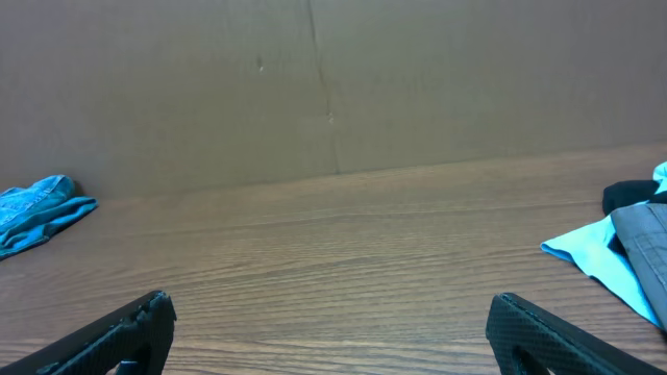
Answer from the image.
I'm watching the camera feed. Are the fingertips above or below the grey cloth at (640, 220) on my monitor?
Below.
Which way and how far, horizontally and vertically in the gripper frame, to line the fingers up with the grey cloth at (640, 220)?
Right: 29.6 centimeters / down: 9.2 centimeters.
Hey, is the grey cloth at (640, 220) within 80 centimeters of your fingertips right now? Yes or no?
Yes.
